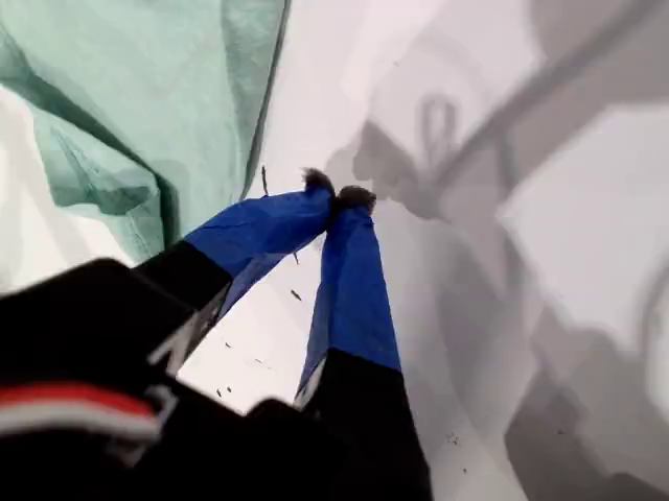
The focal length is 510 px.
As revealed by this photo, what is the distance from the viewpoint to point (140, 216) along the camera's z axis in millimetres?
282

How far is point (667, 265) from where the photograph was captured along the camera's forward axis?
5.58 inches
